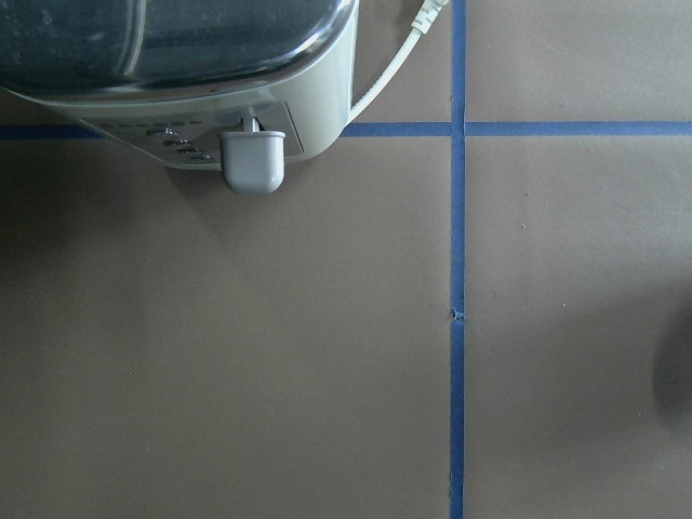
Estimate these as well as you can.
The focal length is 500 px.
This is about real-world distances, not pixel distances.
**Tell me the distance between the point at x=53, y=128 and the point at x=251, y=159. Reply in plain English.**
Roughly 22.4 centimeters.

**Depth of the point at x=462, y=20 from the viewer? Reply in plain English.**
Estimated at 35.4 centimeters.

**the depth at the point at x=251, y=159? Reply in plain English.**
Depth: 21.7 centimeters.

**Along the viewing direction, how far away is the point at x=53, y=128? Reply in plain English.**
It's roughly 35.6 centimeters from the lens.

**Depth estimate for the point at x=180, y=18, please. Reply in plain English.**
17.1 centimeters or so.

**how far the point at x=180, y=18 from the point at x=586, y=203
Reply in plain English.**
roughly 29.9 centimeters

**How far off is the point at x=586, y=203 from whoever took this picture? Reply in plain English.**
Close to 36.0 centimeters.

